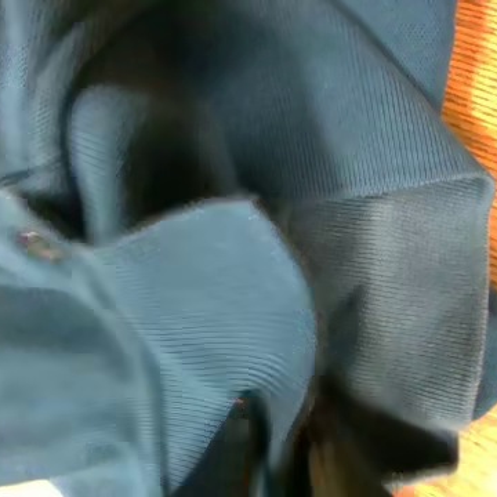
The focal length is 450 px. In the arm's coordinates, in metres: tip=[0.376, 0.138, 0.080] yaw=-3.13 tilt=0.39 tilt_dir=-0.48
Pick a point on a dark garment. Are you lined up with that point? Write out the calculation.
Dark garment: at (184, 166)
Spot straight below the gripper: (337, 332)
Offset right in the image: about -0.046 m
Offset up in the image: about 0.048 m
Image right, in the arm's axes = (cos(yaw), sin(yaw)) = (cos(-3.13), sin(-3.13)) = (-1.000, -0.012)
Image up, in the arm's axes = (-sin(yaw), cos(yaw)) = (0.012, -1.000)
Move = offset right * image right + offset up * image up = -0.046 * (-1.000, -0.012) + 0.048 * (0.012, -1.000) = (0.047, -0.047) m
Target = tip + move = (0.376, 0.138) + (0.047, -0.047) = (0.423, 0.091) m
Length of the move = sqrt(0.047^2 + (-0.047)^2) = 0.066 m
Lined up (within 0.02 m)? 0.066 >= 0.02, so no
